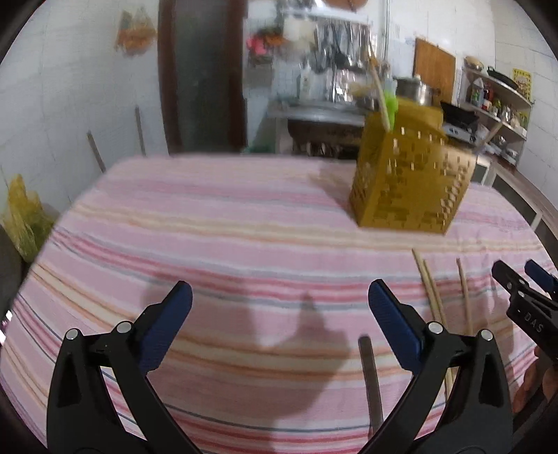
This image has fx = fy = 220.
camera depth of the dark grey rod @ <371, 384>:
12.1 cm
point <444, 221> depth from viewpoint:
24.5 cm
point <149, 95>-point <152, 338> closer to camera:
point <152, 338>
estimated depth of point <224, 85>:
124.5 cm
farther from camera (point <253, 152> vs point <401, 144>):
point <253, 152>
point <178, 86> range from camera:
121.7 cm
